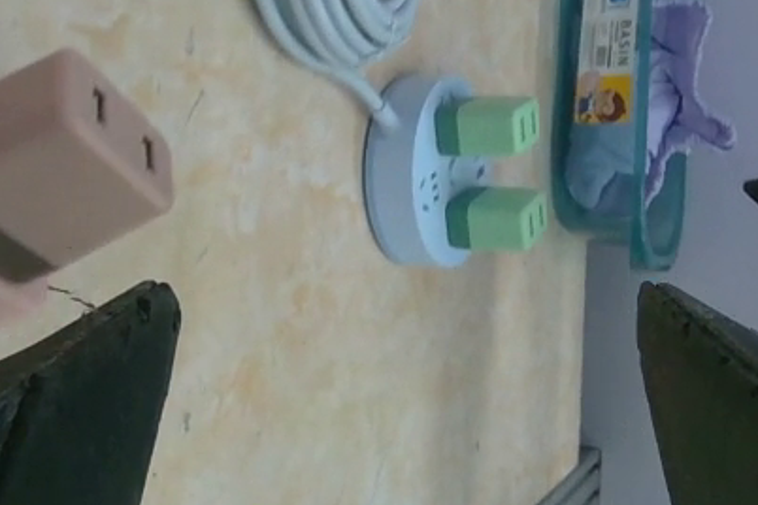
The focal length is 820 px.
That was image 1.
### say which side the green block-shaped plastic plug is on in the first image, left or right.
right

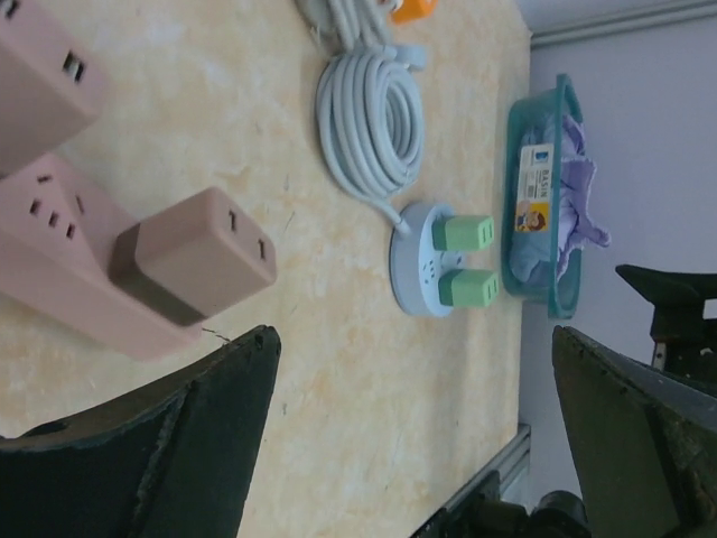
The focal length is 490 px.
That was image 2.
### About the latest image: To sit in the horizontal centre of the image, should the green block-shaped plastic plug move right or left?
left

